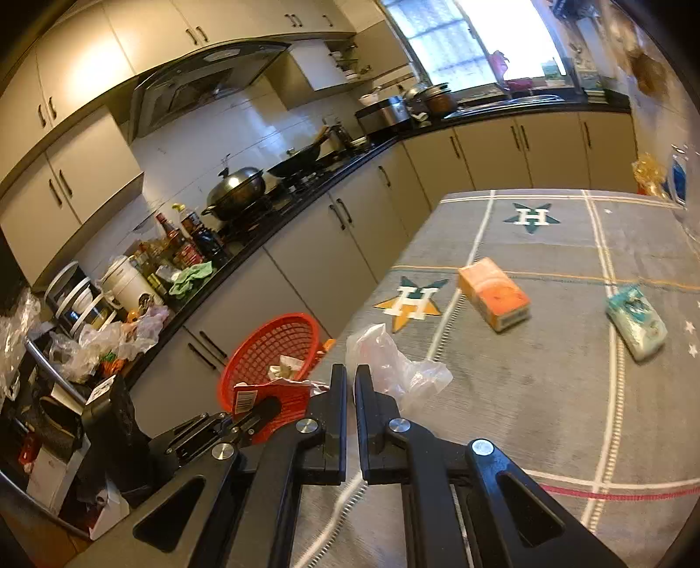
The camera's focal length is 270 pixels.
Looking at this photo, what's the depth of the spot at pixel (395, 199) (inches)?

About 55.8 in.

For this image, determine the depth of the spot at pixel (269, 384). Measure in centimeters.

It's roughly 20.3 cm from the lens.

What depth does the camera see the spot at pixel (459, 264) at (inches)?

It's roughly 14.5 in from the lens.

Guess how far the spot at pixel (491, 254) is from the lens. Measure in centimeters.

Maybe 35.0 cm.

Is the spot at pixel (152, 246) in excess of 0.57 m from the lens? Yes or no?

yes

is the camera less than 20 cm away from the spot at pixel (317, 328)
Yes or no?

no

